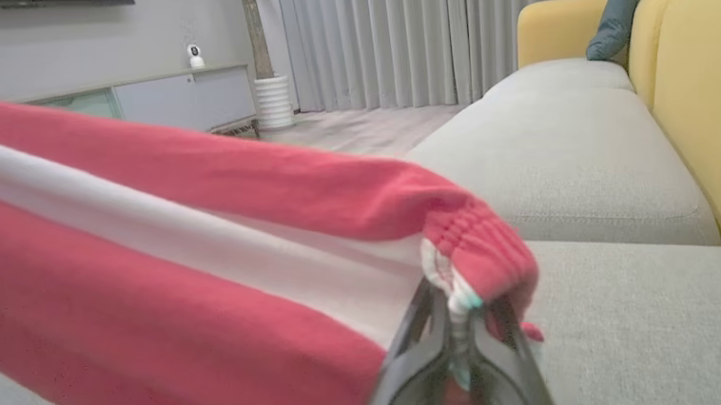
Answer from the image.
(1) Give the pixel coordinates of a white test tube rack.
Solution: White test tube rack not found.
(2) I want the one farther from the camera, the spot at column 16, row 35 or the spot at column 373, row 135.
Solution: spot at column 373, row 135
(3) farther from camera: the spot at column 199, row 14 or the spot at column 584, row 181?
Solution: spot at column 199, row 14
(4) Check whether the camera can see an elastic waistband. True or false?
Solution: True.
